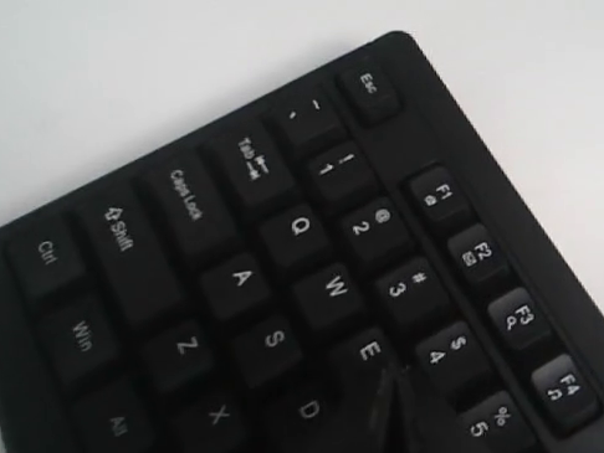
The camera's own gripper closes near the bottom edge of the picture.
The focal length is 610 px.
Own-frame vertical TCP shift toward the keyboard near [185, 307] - up
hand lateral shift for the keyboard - left by 5.1 cm
